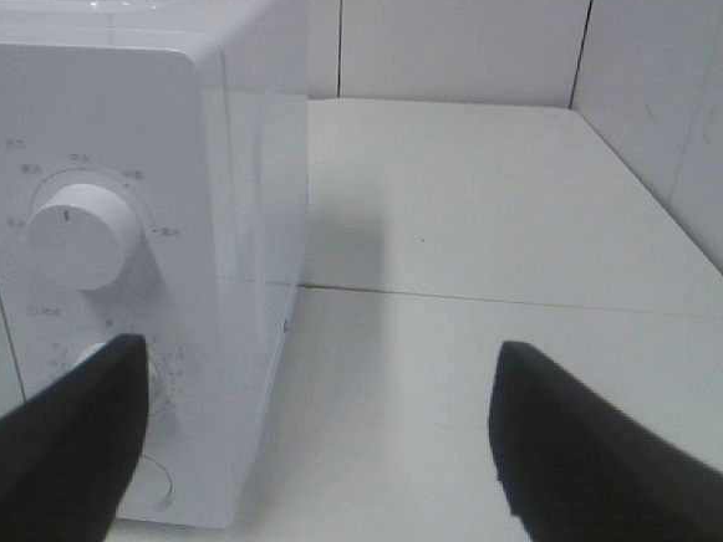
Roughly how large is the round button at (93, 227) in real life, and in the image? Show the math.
Physical span ≈ 4.0 cm
Edges: (45, 275), (122, 199)
Apparent span = √((122 - 45)² + (275 - 199)²) = 108 px
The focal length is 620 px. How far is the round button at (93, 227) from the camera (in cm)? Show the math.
Depth = focal length × physical span / apparent span = 620 × 4.0 / 108 = 23.0 cm
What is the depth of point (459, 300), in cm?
51.4
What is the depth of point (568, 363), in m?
0.100
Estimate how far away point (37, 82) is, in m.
0.214
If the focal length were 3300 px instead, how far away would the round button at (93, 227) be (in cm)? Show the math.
Depth = focal length × physical span / apparent span = 3300 × 4.0 / 108 = 122.2 cm
